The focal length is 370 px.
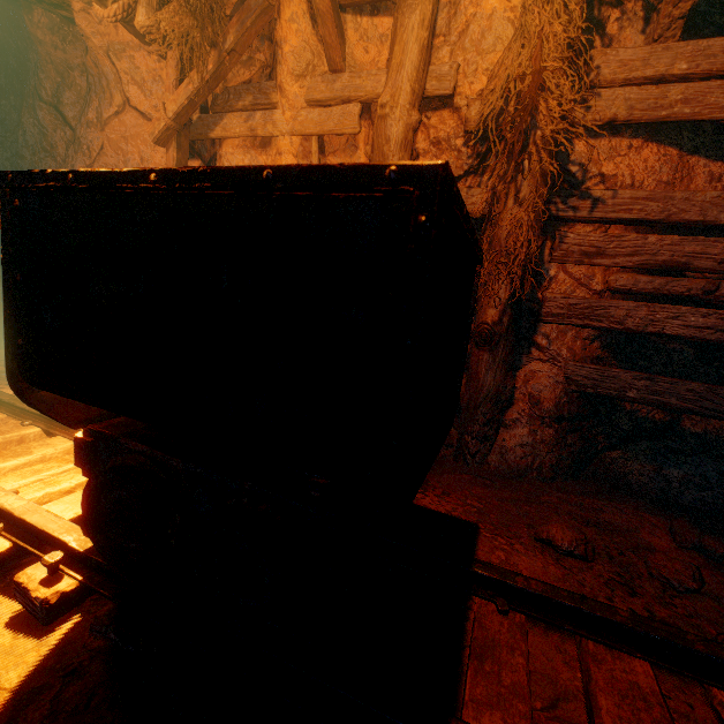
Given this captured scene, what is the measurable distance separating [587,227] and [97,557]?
367 cm

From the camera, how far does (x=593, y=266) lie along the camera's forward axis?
293 cm

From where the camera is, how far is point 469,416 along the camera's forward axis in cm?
305

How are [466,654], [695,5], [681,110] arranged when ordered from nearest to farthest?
1. [466,654]
2. [681,110]
3. [695,5]

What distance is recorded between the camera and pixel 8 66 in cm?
579

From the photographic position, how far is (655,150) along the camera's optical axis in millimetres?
2822

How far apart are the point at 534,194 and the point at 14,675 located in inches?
140

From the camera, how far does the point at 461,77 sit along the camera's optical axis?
3.15m

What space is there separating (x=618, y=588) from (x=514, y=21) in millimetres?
3965

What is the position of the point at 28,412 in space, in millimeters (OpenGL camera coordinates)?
(-2484, -374, -2732)

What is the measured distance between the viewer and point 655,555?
6.90 ft

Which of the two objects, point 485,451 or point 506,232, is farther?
point 485,451

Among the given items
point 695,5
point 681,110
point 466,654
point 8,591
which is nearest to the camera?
point 466,654

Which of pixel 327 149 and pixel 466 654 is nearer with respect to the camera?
pixel 466 654

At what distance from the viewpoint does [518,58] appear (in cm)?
274

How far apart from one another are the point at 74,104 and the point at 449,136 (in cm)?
559

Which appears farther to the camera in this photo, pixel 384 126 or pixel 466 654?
pixel 384 126

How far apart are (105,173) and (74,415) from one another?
3.35 feet

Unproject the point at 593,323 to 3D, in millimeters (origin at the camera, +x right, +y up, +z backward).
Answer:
(1836, 306, -2940)

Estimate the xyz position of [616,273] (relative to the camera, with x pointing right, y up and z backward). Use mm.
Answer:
(1969, 683, -2868)

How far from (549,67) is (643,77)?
0.81 m

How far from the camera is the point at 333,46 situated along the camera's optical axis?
11.1 feet

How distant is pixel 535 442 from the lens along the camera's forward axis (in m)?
2.99
